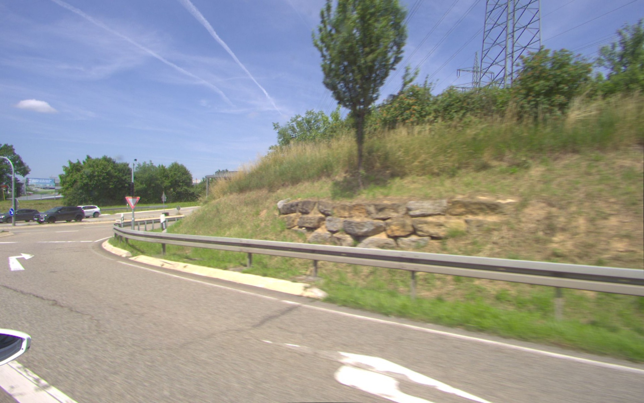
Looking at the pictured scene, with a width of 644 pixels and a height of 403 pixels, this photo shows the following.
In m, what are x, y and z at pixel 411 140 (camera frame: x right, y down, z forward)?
(2.93, -2.11, 10.83)

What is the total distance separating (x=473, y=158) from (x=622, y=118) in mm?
3352

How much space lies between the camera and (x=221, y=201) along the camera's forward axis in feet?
56.4

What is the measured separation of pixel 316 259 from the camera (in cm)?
654

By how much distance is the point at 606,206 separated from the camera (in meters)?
6.47

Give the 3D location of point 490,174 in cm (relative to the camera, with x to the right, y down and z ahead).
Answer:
(436, -84, 852)

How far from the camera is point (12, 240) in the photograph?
1638 centimetres

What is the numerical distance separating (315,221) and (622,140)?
7597 millimetres

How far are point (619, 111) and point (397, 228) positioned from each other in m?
6.12

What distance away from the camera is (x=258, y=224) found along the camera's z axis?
11.8 metres

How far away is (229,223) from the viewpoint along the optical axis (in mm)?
13677

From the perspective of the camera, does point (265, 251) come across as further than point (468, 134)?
No

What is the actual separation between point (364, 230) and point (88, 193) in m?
67.8

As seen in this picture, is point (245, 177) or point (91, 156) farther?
point (91, 156)

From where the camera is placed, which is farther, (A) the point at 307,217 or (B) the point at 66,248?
(B) the point at 66,248

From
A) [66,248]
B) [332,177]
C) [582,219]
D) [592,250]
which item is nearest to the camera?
[592,250]

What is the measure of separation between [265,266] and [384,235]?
9.70 feet

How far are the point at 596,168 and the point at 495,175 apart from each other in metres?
2.00

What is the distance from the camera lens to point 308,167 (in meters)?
13.3

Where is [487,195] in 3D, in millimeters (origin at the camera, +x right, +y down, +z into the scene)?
(3788, -269, 7543)

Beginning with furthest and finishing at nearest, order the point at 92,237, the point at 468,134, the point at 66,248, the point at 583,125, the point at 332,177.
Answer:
the point at 92,237 > the point at 66,248 > the point at 332,177 > the point at 468,134 > the point at 583,125

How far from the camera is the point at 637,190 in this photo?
6.45 m

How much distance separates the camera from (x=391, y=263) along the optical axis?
561 cm
